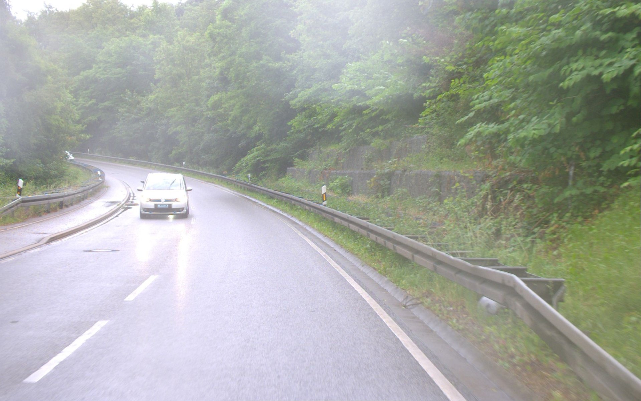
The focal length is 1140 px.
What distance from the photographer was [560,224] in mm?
16418

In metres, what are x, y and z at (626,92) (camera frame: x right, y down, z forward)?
(4.28, -1.44, 15.88)

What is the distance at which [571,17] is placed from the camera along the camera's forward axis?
18.6 metres

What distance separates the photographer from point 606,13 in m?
16.6

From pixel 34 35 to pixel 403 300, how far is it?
5278 cm

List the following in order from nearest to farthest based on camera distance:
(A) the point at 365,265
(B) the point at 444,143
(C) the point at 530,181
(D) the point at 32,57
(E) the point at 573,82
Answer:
(E) the point at 573,82 < (C) the point at 530,181 < (A) the point at 365,265 < (B) the point at 444,143 < (D) the point at 32,57

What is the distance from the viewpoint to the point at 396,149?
36.0m

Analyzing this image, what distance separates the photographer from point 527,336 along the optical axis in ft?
34.3

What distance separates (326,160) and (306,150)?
1054 cm

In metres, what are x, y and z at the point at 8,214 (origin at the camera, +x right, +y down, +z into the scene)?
(-8.60, 0.50, 31.71)

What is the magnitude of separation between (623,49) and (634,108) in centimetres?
86

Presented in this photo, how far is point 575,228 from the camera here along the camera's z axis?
15870 mm

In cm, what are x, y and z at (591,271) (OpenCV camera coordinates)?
(332, 91, 1391)

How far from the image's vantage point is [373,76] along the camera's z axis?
1610 inches

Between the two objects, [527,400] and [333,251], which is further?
[333,251]

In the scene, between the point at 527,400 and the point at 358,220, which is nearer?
the point at 527,400

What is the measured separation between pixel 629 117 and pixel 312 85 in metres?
44.5

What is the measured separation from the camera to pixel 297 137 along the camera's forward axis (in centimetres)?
6512

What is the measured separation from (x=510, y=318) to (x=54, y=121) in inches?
2184

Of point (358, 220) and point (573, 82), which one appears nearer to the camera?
point (573, 82)

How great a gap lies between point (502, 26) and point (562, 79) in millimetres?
4398

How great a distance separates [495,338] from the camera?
35.0 feet

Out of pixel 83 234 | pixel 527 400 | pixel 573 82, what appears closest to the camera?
pixel 527 400
